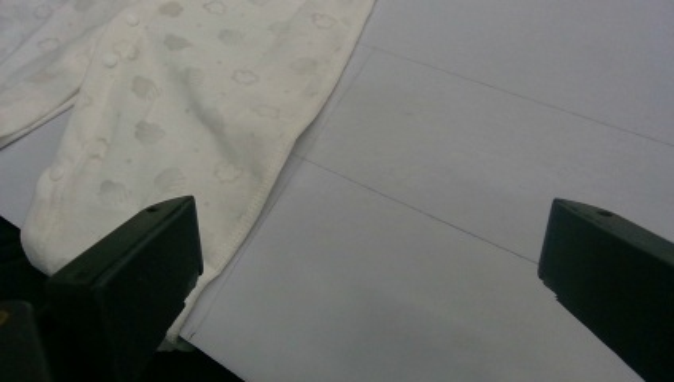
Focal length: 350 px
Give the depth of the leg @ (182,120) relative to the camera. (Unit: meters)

0.209 meters

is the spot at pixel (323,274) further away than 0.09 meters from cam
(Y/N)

Y

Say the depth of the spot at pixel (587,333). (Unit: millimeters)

149 millimeters

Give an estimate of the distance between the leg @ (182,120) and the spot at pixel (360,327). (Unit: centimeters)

15.7 centimeters

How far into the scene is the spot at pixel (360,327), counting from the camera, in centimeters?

15.8 centimeters

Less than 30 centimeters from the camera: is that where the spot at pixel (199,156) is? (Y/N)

Y

